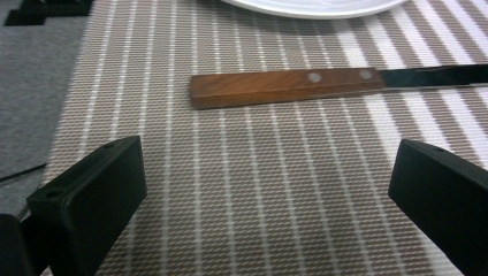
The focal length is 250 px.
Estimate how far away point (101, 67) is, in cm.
13.6
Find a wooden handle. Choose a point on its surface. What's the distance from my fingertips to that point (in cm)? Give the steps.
Where the fingertips would meet: at (265, 154), depth ≈ 11.4 cm
Wooden handle: at (284, 86), depth ≈ 12.7 cm
Forward = object depth − fingertip depth = 12.7 − 11.4 = 1.3 cm
Right of the fingertips ≈ 1.1 cm
Down from the fingertips ≈ -3.4 cm
Distance = √(forward² + right² + down²) = √(1.3² + 1.1² + (-3.4)²) = 3.8 cm
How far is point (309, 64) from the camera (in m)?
0.144
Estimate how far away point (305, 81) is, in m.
0.131
